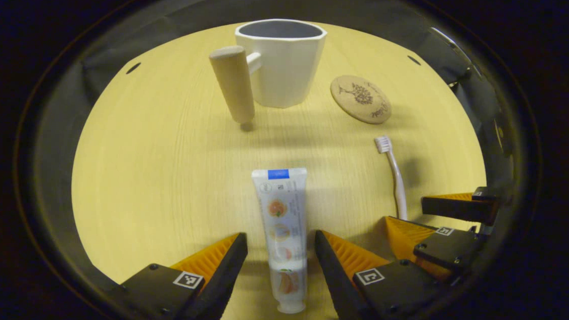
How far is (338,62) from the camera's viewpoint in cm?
24.2

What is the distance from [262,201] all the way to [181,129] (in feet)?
0.510

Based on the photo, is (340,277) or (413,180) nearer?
(340,277)

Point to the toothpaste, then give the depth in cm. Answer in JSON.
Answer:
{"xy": [282, 227], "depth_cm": 14.2}

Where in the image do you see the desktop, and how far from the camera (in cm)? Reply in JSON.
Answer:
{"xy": [156, 176], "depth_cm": 16.3}

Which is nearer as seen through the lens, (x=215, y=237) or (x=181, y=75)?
(x=215, y=237)

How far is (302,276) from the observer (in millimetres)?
125

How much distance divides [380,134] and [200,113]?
0.253 m

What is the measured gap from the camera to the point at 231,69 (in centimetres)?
9.0

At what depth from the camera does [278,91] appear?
17.1 centimetres

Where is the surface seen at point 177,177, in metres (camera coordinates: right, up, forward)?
(-0.130, -0.022, 0.165)

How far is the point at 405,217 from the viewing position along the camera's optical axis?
0.154m

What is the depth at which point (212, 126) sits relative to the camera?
0.617ft

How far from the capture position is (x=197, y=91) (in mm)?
205

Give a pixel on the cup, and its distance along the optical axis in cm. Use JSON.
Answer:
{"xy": [281, 61], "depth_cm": 12.4}

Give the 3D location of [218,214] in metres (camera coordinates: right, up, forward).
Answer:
(-0.072, -0.066, 0.156)

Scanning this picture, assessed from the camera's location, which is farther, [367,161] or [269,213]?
[367,161]

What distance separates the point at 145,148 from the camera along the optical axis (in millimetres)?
174

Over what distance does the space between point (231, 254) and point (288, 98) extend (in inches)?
7.68

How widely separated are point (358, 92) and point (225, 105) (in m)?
0.203
